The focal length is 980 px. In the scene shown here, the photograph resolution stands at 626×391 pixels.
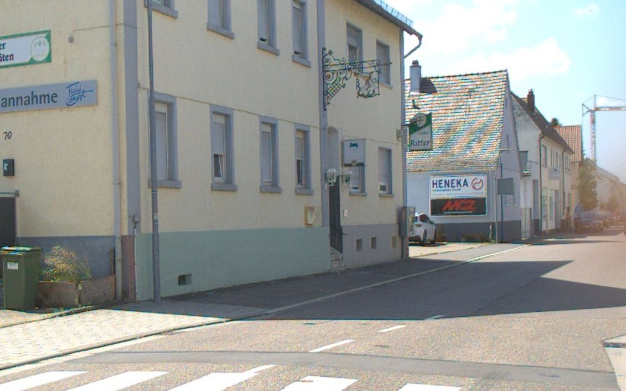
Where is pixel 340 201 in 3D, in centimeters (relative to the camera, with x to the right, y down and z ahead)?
(81, 17, 2976)

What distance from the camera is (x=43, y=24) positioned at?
19.0 meters

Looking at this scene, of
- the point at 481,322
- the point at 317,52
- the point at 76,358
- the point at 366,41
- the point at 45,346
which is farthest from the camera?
the point at 366,41

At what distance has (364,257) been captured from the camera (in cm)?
3158

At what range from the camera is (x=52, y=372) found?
10.5 meters

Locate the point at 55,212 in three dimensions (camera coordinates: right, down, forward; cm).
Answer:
(-502, 31, 1882)

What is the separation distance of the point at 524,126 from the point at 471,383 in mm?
64013

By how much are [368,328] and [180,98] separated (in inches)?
329

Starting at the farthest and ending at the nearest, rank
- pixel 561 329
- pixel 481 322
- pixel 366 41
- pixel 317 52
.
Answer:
pixel 366 41
pixel 317 52
pixel 481 322
pixel 561 329

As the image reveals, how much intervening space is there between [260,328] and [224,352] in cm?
288

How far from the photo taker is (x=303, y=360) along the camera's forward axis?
10.6 meters

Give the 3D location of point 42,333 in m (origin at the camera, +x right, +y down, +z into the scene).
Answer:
(-3.93, 1.91, 13.98)

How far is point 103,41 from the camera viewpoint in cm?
1850

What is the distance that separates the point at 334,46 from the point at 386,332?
17.5m

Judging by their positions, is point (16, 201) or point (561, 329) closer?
point (561, 329)

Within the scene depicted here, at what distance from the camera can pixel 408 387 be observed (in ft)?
29.6

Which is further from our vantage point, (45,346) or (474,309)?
(474,309)

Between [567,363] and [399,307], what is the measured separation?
22.6 ft

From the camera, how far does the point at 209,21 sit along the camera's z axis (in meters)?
21.7

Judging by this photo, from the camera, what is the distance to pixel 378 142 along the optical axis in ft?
111

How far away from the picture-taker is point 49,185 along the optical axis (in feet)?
61.8

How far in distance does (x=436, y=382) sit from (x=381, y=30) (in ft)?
85.6

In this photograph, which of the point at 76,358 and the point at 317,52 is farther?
the point at 317,52
